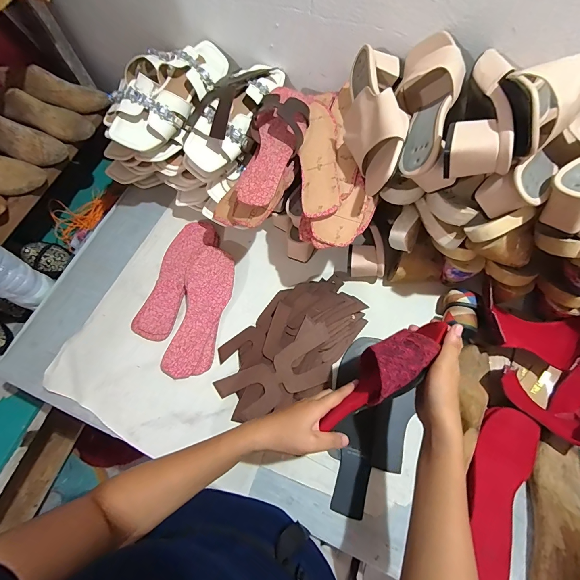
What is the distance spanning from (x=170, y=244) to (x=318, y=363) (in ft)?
1.261

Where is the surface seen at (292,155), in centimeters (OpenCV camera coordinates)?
(0.4, -21.6, 51.5)

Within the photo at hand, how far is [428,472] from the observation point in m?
0.343

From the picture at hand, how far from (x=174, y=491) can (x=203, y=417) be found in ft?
0.590

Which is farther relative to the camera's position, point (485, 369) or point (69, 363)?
point (69, 363)

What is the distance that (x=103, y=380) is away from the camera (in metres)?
0.559

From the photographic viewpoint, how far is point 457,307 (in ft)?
1.739

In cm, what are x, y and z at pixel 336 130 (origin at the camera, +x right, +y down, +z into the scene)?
(7.5, -25.6, 51.2)

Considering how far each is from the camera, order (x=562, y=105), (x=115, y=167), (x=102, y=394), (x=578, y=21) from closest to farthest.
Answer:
1. (x=562, y=105)
2. (x=578, y=21)
3. (x=102, y=394)
4. (x=115, y=167)

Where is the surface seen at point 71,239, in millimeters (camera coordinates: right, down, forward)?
(-581, -134, 852)

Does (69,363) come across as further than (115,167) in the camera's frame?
No

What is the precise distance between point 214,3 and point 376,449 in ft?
2.597

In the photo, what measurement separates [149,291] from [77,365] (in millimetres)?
176

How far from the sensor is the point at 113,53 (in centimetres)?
82.6

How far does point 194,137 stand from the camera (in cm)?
54.3

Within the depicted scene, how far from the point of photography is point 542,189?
15.32 inches

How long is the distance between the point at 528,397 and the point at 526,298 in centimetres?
17.9

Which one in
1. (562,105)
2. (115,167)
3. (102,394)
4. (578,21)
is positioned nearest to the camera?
(562,105)

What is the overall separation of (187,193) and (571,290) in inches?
26.23

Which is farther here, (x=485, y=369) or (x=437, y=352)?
(x=485, y=369)

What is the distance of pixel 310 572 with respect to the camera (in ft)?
1.217

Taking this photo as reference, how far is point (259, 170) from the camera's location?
0.506 m

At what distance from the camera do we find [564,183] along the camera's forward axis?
366 mm
